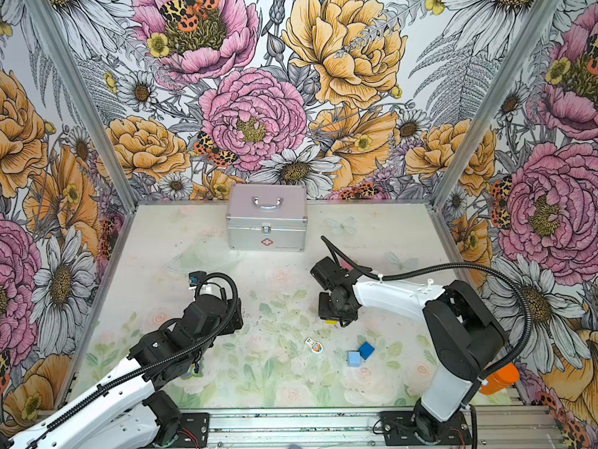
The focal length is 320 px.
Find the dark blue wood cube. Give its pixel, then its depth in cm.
(365, 349), 85.6 cm
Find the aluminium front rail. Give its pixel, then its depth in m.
(237, 444), 0.745 m
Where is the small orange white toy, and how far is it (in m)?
(316, 347), 0.869 m
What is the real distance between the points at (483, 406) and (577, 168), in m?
0.607
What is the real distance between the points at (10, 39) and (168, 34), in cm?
34.2
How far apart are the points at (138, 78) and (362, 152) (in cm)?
73.3
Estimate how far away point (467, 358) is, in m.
0.471
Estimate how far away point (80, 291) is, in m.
0.954
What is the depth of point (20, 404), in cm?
72.8
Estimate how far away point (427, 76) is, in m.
0.919
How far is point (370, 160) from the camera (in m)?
1.130
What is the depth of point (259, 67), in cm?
90.0
